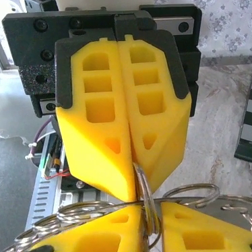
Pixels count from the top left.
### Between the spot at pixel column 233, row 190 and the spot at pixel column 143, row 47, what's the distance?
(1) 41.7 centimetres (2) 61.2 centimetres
(1)

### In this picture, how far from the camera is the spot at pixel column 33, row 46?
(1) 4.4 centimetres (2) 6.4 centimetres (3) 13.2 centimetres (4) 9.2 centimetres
(3)

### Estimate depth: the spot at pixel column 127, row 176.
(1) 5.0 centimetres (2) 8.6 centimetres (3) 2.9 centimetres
(2)

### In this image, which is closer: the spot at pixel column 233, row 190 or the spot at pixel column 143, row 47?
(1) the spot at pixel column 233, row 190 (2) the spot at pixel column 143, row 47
(2)

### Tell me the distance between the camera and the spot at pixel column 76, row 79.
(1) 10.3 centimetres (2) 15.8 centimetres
(1)

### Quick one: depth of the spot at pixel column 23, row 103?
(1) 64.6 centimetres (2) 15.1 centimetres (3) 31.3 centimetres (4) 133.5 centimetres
(1)

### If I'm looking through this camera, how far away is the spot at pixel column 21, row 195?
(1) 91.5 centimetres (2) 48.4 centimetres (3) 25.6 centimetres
(2)

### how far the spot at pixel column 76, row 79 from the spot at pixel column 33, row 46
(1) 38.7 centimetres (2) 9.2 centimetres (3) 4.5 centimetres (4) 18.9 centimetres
(3)

